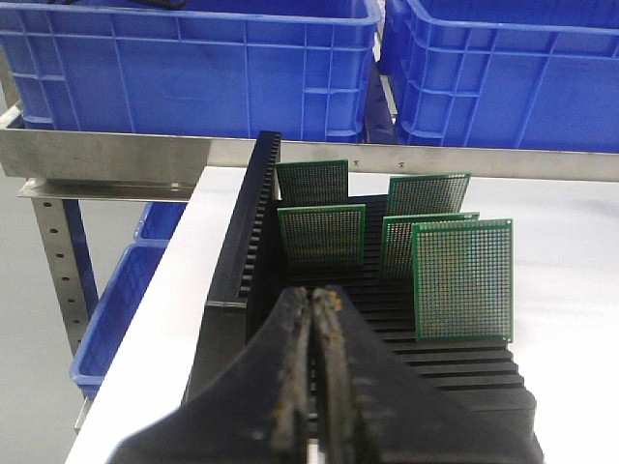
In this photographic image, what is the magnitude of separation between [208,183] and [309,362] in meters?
0.463

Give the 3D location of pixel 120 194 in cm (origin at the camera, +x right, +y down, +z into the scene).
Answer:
(-24.7, -2.1, 62.0)

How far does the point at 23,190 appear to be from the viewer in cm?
62.0

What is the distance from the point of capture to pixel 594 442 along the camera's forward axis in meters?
0.278

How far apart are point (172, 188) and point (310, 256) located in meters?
0.314

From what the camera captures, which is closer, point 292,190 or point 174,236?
point 292,190

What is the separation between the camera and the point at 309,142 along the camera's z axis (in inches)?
22.69

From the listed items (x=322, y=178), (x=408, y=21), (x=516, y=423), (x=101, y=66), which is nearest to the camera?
(x=516, y=423)

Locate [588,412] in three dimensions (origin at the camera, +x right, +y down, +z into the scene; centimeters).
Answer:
(17.3, 12.5, 29.7)

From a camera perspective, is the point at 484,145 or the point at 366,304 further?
the point at 484,145

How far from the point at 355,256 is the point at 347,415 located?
29.1cm

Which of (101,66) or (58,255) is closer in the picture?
(101,66)

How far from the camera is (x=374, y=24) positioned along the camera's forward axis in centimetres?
49.6

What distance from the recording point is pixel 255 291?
266 millimetres

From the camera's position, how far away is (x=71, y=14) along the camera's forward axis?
1.594ft

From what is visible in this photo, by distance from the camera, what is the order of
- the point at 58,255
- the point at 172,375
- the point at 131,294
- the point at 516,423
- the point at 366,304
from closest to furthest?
the point at 516,423 < the point at 172,375 < the point at 366,304 < the point at 58,255 < the point at 131,294

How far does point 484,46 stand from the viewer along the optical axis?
1.676ft

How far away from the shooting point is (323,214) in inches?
12.78

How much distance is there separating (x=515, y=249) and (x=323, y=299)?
396mm

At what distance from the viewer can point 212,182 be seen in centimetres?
55.0

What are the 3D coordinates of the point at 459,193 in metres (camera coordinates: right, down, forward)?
(0.119, -0.013, 0.378)

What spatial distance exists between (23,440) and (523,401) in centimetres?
113.9

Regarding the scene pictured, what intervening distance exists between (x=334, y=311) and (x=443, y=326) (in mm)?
220
